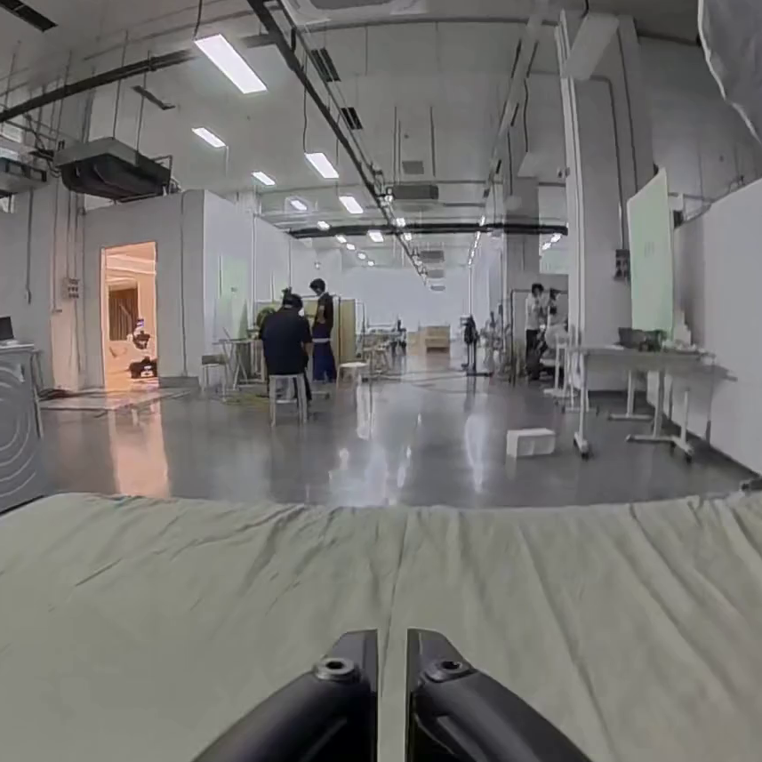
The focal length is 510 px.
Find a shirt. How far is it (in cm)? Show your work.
Position in the image: (285, 334)
Edges: (286, 308), (286, 374)
Size in pixels = 374 - 308 = 66 px
True size ~ 58.7 cm
Depth = focal length * true size / size in pixels = 510 * 58.7 / 66 = 453.6 cm
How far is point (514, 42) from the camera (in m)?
5.315
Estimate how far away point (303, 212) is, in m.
7.802
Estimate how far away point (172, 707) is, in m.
0.431
